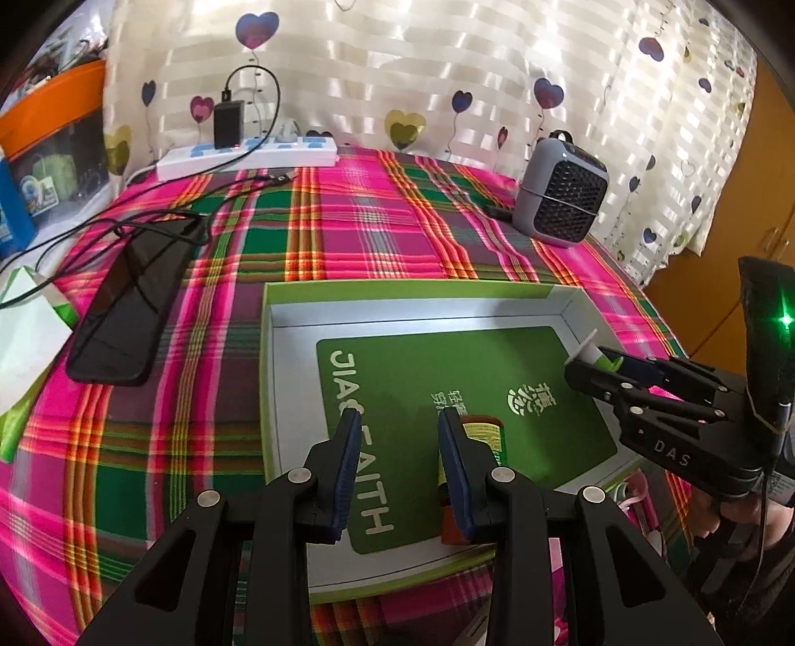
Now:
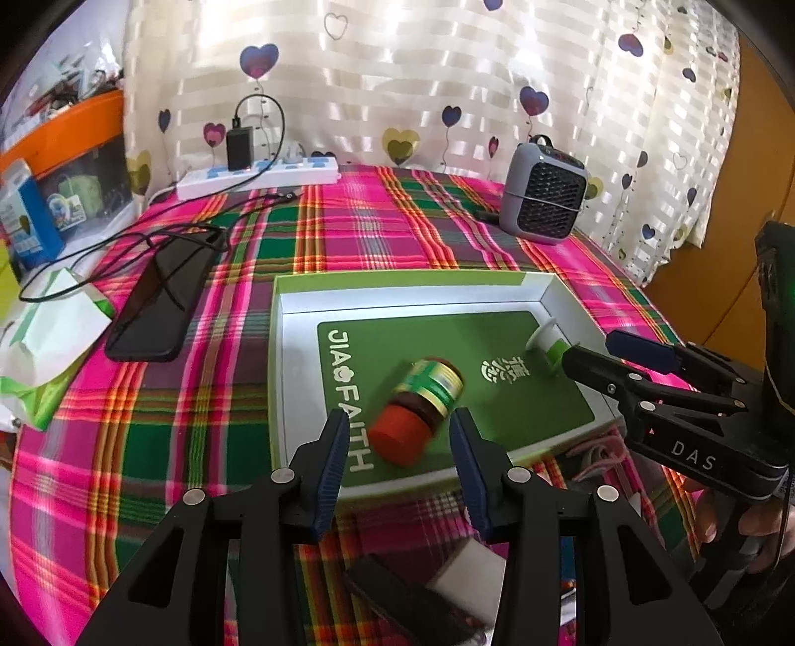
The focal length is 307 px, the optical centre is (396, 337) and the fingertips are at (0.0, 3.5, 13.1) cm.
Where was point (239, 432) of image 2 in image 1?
[227, 483]
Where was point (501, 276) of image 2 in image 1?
[526, 288]
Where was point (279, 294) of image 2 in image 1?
[270, 305]
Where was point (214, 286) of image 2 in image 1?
[191, 287]
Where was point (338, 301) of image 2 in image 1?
[340, 314]
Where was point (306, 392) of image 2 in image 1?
[306, 433]
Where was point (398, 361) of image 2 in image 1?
[413, 390]
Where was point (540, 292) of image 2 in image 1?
[562, 306]
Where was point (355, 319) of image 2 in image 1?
[361, 336]
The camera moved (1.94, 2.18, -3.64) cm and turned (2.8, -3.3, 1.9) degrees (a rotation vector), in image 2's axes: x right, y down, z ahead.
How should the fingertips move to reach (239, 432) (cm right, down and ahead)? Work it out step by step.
In image 1: (227, 483)
Lens distortion: too large to triangulate
Depth by eye ~ 14.9 cm
Right of the camera ~ -8.8 cm
Down from the camera ~ 5.3 cm
Offset = (right, down, depth) - fingertips = (-8.8, 5.3, 14.9) - (0.0, 3.5, 13.1) = (-8.8, 1.8, 1.8) cm
Between the fingers? no
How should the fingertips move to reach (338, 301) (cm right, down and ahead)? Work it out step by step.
In image 1: (340, 314)
Lens distortion: small
Corrected for the turn = (340, 314) rotated by (-2.8, 3.3, -1.9) degrees = (358, 331)
Disparity in y = 331 - 301 = 30 px
Pixels from centre = 331 - 337 = -6 px
Depth = (focal length * move down - pixels from centre * move ahead) / disparity = (307 * 2.18 - (-6) * (-3.64)) / 30 = (669.26 - 21.84) / 30 = 647.42 / 30 = 21.6 cm
Right of the camera = (x - centre x) * depth / focal length = (338 - 396) * 21.6 / 307 = -4.1 cm
Down from the camera = (y - centre y) * depth / focal length = (301 - 337) * 21.6 / 307 = -2.5 cm
Offset = (right, down, depth) - fingertips = (-4.1, -2.5, 21.6) - (0.0, 3.5, 13.1) = (-4.1, -6.0, 8.5) cm
Between the fingers? no
